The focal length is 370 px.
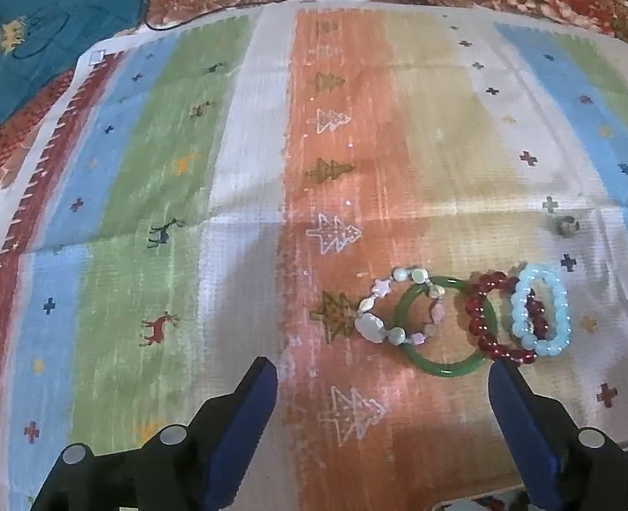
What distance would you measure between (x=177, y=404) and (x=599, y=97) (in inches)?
23.64

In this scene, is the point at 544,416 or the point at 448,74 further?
the point at 448,74

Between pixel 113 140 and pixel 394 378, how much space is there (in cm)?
39.6

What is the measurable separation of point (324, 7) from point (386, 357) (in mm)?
530

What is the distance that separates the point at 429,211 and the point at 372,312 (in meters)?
0.100

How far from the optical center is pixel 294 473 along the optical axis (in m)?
0.200

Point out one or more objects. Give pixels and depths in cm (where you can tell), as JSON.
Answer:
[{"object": "teal garment", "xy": [62, 11]}, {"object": "striped cloth", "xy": [352, 162], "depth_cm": 32.4}]

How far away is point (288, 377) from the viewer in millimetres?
234

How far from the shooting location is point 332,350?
0.795ft

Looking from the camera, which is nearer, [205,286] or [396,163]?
[205,286]

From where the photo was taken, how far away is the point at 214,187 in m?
0.320

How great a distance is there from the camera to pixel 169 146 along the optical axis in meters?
0.358

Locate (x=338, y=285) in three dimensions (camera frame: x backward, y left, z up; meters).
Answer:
(-0.267, -0.018, -0.021)

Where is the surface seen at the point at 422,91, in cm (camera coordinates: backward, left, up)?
(-37.1, -11.4, 18.4)

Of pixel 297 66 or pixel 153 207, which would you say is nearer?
pixel 153 207

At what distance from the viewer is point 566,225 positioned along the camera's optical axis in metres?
0.269

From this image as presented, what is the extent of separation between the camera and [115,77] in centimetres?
46.8

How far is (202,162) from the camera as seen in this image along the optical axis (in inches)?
13.35
